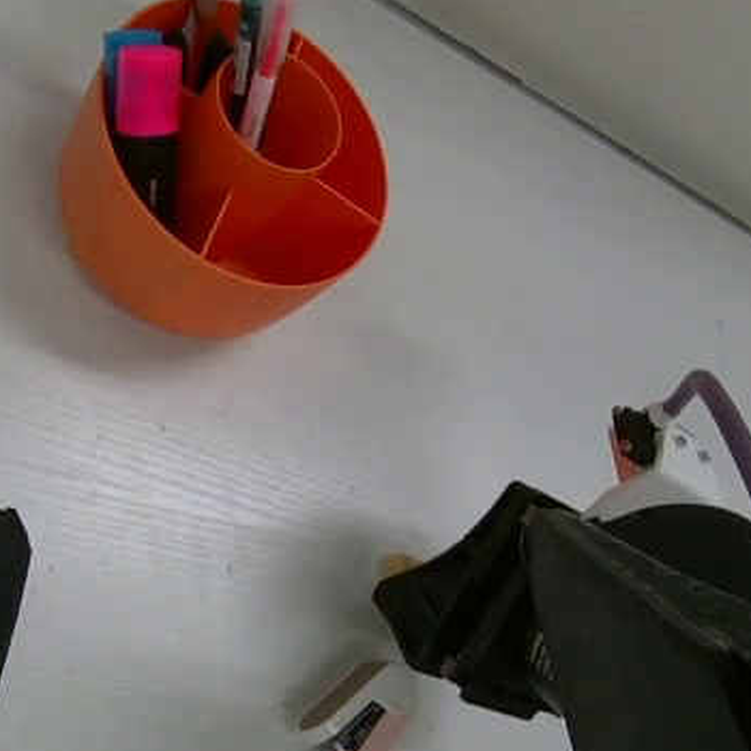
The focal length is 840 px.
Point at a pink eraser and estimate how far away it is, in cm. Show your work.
Position in the image: (146, 69)
Edge pixels: (145, 137), (151, 45)
Size in pixels = √((151 - 145)² + (137 - 45)²) = 92 px
Actual size ≈ 3.5 cm
Depth = focal length · actual size / size in pixels = 840 · 3.5 / 92 = 32.0 cm
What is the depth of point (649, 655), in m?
0.099
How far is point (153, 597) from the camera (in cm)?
40.1
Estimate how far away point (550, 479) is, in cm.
55.9
